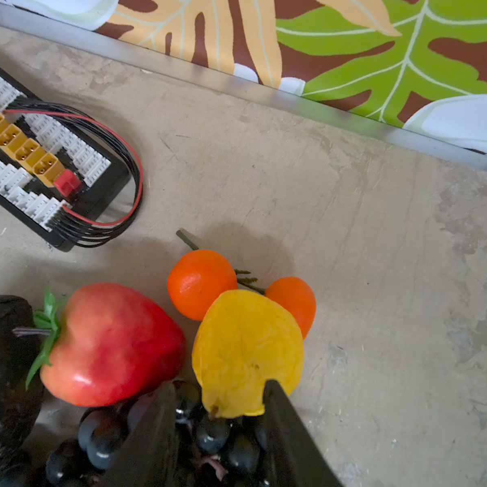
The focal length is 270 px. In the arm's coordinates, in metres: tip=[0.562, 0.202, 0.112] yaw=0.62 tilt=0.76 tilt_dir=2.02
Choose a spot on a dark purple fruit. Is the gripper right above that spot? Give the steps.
Dark purple fruit: at (214, 430)
Going straight down, the gripper lands at: (207, 384)
Offset right in the picture ≈ 0.007 m
Offset up in the picture ≈ -0.022 m
Picture right, in the arm's axes = (cos(yaw), sin(yaw)) = (cos(0.62), sin(0.62)) = (0.814, 0.581)
Picture up, in the arm's axes = (-sin(yaw), cos(yaw)) = (-0.581, 0.814)
Move = offset right · picture right + offset up · picture up = 0.007 · (0.814, 0.581) + (-0.022) · (-0.581, 0.814) = (0.018, -0.014) m
Target = tip + move = (0.562, 0.202) + (0.018, -0.014) = (0.580, 0.188) m
Distance to move = √(0.018² + (-0.014)²) = 0.023 m
Lined up (within 0.02 m)? 0.023 ≥ 0.02, so no
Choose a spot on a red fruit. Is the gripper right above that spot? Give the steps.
Red fruit: at (119, 350)
Going straight down, the gripper lands at: (207, 384)
Offset right in the picture ≈ -0.042 m
Offset up in the picture ≈ 0.012 m
Picture right, in the arm's axes = (cos(yaw), sin(yaw)) = (cos(0.62), sin(0.62)) = (0.814, 0.581)
Picture up, in the arm's axes = (-sin(yaw), cos(yaw)) = (-0.581, 0.814)
Move = offset right · picture right + offset up · picture up = -0.042 · (0.814, 0.581) + 0.012 · (-0.581, 0.814) = (-0.041, -0.015) m
Target = tip + move = (0.562, 0.202) + (-0.041, -0.015) = (0.521, 0.187) m
Distance to move = √((-0.041)² + (-0.015)²) = 0.044 m
Lined up (within 0.02 m)? 0.044 ≥ 0.02, so no
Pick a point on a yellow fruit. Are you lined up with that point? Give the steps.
Yellow fruit: at (248, 347)
Going straight down, the gripper lands at: (207, 384)
Offset right in the picture ≈ 0.019 m
Offset up in the picture ≈ 0.015 m
Picture right, in the arm's axes = (cos(yaw), sin(yaw)) = (cos(0.62), sin(0.62)) = (0.814, 0.581)
Picture up, in the arm's axes = (-sin(yaw), cos(yaw)) = (-0.581, 0.814)
Move = offset right · picture right + offset up · picture up = 0.019 · (0.814, 0.581) + 0.015 · (-0.581, 0.814) = (0.007, 0.023) m
Target = tip + move = (0.562, 0.202) + (0.007, 0.023) = (0.569, 0.225) m
Distance to move = √(0.007² + 0.023²) = 0.024 m
Lined up (within 0.02 m)? 0.024 ≥ 0.02, so no
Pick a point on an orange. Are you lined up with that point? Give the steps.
Orange: at (203, 276)
Going straight down, the gripper lands at: (207, 384)
Offset right in the picture ≈ 0.000 m
Offset up in the picture ≈ 0.049 m
Picture right, in the arm's axes = (cos(yaw), sin(yaw)) = (cos(0.62), sin(0.62)) = (0.814, 0.581)
Picture up, in the arm's axes = (-sin(yaw), cos(yaw)) = (-0.581, 0.814)
Move = offset right · picture right + offset up · picture up = 0.000 · (0.814, 0.581) + 0.049 · (-0.581, 0.814) = (-0.028, 0.040) m
Target = tip + move = (0.562, 0.202) + (-0.028, 0.040) = (0.534, 0.242) m
Distance to move = √((-0.028)² + 0.040²) = 0.049 m
Lined up (within 0.02 m)? 0.049 ≥ 0.02, so no
